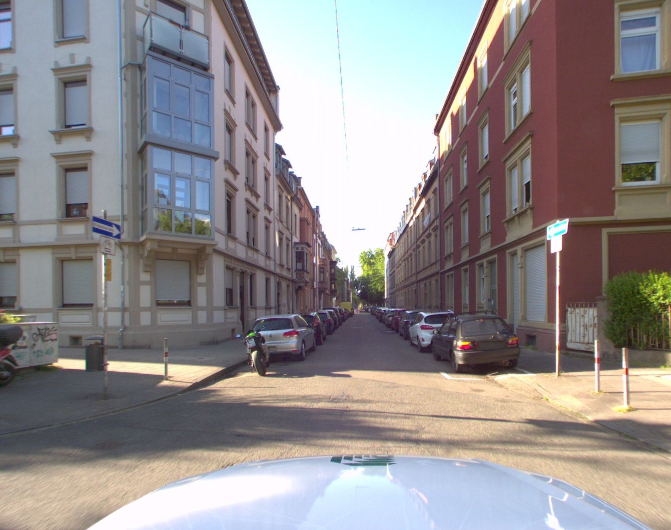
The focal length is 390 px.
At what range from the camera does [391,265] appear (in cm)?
7464

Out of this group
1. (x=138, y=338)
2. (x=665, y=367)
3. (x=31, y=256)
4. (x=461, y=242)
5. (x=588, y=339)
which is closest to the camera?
(x=665, y=367)

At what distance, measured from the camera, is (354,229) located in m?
37.0

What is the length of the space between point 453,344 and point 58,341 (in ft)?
32.7

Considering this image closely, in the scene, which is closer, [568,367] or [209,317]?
[568,367]

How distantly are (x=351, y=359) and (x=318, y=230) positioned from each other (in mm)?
44944

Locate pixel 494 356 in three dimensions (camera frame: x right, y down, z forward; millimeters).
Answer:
(3776, 2132, 8798)

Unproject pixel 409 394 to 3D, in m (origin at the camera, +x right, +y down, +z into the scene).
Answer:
(1.35, 2.33, 6.79)

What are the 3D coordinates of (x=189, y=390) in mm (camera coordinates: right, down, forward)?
(-3068, 2618, 8147)

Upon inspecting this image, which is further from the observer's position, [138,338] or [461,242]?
[461,242]

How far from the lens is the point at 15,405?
655 cm

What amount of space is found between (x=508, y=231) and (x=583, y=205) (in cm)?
405

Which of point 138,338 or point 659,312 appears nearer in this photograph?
point 659,312

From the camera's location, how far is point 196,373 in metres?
9.11

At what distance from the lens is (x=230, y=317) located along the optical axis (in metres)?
18.3

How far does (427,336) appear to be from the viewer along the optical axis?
1329cm

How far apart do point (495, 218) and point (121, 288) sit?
15266 millimetres

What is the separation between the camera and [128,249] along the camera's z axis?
14.7 m

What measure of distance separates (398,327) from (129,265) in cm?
1530

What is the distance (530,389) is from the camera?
711 centimetres

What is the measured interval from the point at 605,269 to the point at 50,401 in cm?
1367

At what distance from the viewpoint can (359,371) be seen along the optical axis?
932cm

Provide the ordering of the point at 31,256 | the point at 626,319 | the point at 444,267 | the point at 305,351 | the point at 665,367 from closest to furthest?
the point at 665,367, the point at 626,319, the point at 305,351, the point at 31,256, the point at 444,267
